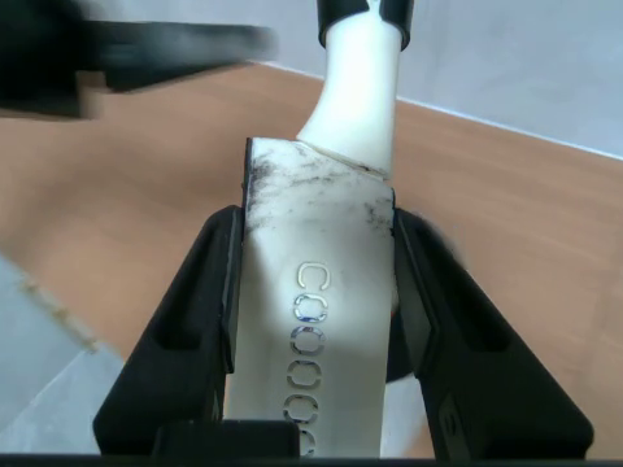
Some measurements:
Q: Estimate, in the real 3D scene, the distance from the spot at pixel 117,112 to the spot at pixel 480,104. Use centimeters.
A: 67.2 centimeters
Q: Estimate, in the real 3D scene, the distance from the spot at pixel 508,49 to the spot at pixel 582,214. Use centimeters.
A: 24.1 centimeters
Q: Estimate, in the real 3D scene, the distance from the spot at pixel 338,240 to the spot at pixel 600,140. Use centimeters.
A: 63.1 centimeters
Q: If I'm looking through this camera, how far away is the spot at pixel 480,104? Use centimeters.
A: 66.5 centimeters
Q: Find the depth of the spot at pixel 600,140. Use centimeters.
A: 60.4 centimeters
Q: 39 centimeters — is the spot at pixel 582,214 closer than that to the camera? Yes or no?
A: no
